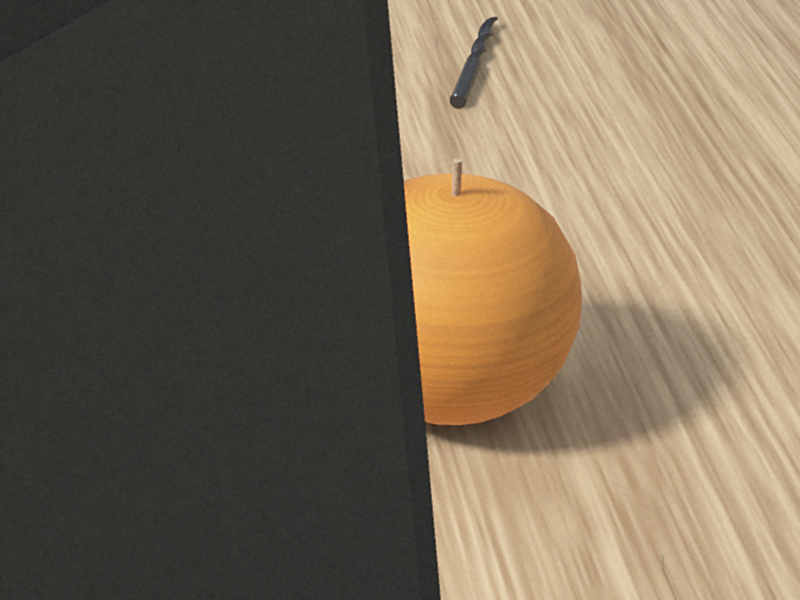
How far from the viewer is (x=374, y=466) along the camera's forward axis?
14.13 inches

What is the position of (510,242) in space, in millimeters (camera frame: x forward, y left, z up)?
(489, -29, 15)

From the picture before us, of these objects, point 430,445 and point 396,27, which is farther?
point 396,27

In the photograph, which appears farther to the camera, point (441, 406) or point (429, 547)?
point (441, 406)

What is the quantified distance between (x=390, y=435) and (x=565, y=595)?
0.391ft

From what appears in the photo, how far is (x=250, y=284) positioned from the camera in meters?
0.309

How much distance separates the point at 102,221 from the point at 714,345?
0.319m

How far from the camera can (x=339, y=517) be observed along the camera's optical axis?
0.350 metres

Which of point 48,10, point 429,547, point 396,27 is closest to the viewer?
point 48,10

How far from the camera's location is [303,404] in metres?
0.331

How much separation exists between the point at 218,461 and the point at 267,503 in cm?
2.0

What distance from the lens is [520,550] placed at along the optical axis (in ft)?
1.567

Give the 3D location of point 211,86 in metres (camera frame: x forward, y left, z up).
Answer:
(0.288, 0.029, 0.033)

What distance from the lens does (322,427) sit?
338 millimetres

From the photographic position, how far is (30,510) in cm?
26.8

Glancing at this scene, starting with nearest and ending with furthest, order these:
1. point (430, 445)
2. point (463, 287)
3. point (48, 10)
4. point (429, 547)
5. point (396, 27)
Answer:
1. point (48, 10)
2. point (429, 547)
3. point (463, 287)
4. point (430, 445)
5. point (396, 27)

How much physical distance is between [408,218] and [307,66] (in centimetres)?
18.3

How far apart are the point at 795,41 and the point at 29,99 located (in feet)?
1.762

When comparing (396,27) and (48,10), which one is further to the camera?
(396,27)

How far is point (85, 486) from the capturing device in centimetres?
27.9

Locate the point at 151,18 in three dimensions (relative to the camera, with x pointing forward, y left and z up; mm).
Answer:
(272, 36, 41)

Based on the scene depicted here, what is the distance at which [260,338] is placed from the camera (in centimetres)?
31.4

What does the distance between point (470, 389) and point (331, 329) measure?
16.0cm
